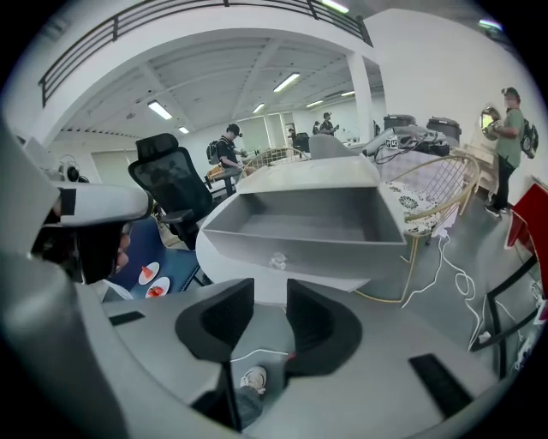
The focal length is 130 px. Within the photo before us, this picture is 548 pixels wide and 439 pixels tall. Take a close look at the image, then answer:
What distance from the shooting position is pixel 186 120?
3441 mm

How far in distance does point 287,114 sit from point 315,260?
6923mm

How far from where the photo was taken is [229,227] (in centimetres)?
24.1

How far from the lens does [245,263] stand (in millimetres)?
167

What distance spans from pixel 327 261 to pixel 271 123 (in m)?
6.510

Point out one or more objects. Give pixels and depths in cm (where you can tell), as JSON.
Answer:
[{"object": "drawer", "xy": [316, 219], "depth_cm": 22.4}, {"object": "small clear knob", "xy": [278, 259]}]

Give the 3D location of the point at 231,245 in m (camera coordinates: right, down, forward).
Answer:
(-0.053, 0.036, 0.160)

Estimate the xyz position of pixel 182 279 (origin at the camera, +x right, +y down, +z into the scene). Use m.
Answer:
(-0.407, 0.280, 0.484)

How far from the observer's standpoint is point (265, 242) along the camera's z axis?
14.2cm

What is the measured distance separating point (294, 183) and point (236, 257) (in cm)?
14.4

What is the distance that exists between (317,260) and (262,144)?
6160 millimetres

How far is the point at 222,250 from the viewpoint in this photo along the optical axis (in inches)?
6.99

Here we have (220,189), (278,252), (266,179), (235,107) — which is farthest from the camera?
(235,107)

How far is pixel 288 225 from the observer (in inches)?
9.18

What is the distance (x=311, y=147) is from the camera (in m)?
0.988

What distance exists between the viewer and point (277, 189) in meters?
0.210

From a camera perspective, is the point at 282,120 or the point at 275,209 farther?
the point at 282,120

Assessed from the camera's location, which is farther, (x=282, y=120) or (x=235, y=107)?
(x=282, y=120)
